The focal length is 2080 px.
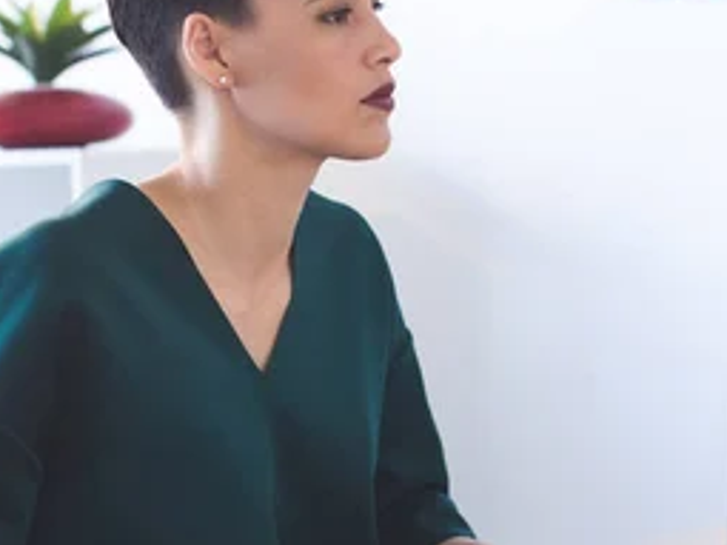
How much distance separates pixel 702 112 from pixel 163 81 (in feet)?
3.96

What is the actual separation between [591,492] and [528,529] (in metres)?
0.12

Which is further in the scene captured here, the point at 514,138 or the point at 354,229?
the point at 514,138

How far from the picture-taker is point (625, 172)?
9.27ft

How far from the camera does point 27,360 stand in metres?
1.50

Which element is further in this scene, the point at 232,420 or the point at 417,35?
the point at 417,35

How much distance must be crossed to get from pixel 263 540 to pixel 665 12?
4.62 ft

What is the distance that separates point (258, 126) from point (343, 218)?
6.1 inches

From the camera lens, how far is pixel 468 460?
2.99 m

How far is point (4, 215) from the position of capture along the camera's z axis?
3341 mm

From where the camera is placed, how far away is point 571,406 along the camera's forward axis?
2.91 metres

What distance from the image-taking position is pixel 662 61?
2780 mm

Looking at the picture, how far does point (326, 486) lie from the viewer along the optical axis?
1650 millimetres

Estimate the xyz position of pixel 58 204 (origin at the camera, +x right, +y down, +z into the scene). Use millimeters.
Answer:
(-484, -108, 3304)

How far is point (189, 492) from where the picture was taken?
5.05 feet

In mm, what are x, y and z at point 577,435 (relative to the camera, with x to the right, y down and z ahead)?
(300, 228, 2908)

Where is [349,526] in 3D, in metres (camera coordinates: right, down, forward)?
(-0.01, 0.21, 1.68)

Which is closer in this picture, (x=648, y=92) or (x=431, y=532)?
(x=431, y=532)

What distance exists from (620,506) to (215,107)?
138 centimetres

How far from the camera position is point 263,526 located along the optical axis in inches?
61.8

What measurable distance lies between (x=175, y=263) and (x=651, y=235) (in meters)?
1.35
